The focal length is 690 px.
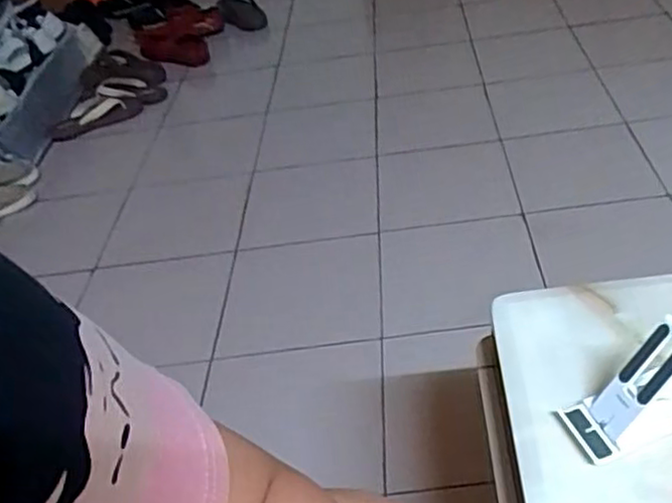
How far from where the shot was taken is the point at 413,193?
1.648 meters

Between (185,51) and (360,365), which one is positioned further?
(185,51)

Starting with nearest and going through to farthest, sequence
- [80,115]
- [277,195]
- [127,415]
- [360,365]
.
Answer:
1. [127,415]
2. [360,365]
3. [277,195]
4. [80,115]

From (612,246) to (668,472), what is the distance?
1063mm

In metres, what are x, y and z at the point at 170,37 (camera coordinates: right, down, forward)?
(-0.510, -0.669, 2.235)

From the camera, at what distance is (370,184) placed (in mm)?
1595

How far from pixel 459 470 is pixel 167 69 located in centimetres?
153.7

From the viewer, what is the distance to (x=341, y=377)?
117.1cm

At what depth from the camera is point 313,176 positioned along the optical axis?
160.6 centimetres

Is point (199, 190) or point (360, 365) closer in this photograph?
point (360, 365)

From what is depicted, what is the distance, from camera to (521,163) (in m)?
1.664

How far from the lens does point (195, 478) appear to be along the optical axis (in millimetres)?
299

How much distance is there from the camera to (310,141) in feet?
5.480

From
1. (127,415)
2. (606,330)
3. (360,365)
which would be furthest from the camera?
(360,365)

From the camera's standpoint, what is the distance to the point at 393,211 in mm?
1584

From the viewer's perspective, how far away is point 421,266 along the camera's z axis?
154.5cm

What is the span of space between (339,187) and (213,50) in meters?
1.004

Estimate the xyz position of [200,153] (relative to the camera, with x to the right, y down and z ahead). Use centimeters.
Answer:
(-32.4, -24.0, 173.6)

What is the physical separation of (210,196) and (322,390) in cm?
64.0

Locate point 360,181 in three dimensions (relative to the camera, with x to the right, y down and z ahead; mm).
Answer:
(57, -161, 1590)

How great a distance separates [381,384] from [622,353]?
0.657 meters

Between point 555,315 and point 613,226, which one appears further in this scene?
point 613,226

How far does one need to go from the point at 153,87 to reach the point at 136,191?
39.5 cm
